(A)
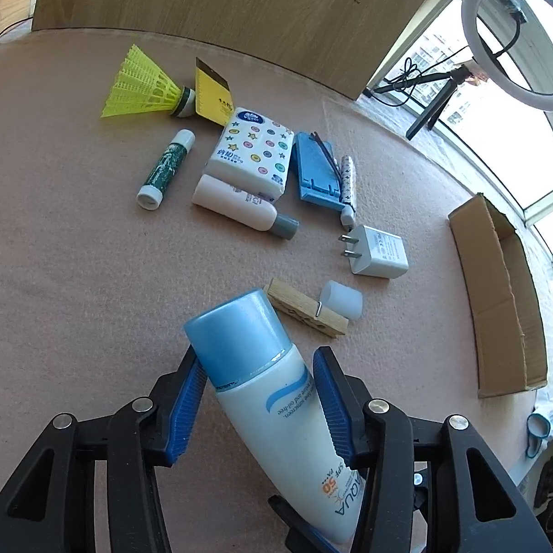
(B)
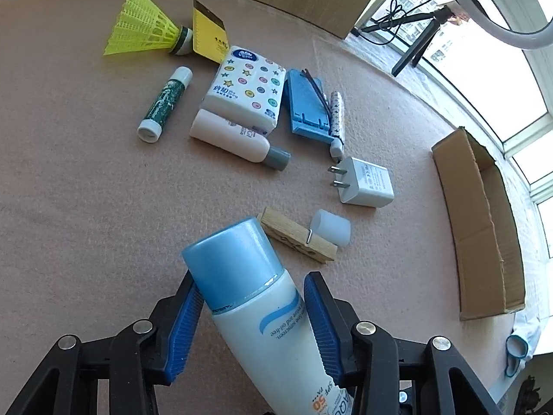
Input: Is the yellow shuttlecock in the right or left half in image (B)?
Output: left
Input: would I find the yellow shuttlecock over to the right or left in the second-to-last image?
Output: left
